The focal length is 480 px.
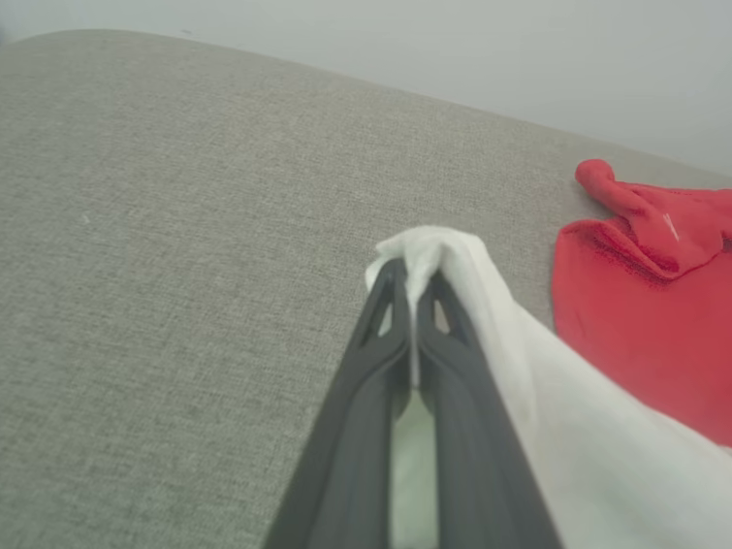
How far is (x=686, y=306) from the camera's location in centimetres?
22.1

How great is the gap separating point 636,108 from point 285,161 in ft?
1.547

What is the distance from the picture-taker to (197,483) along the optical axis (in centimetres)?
15.2

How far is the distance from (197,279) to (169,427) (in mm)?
62

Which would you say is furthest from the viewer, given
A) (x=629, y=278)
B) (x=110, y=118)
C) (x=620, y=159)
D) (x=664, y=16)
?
(x=664, y=16)

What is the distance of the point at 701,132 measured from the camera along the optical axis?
526 mm

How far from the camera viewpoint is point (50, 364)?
0.173 metres

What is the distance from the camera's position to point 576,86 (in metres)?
0.525

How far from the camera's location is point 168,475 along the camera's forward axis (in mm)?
153

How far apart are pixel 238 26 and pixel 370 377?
2.001 feet

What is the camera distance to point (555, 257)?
0.233 metres

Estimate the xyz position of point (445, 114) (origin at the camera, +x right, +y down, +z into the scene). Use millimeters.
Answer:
(63, -129, 370)

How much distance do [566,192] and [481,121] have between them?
0.112 metres

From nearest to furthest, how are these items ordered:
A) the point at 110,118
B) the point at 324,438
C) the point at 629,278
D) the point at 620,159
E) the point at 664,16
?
the point at 324,438 → the point at 629,278 → the point at 110,118 → the point at 620,159 → the point at 664,16

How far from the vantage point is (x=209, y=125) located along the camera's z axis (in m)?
0.293

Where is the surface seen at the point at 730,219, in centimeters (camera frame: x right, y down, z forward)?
(22.2, -3.2, 25.8)

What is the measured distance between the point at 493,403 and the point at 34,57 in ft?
1.327

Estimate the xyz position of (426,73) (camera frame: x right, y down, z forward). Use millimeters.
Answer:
(71, -245, 556)

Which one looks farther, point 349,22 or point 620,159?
point 349,22

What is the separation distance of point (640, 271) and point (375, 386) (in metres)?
0.216

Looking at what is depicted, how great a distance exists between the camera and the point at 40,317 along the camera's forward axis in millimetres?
185

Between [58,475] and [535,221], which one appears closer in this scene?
[58,475]
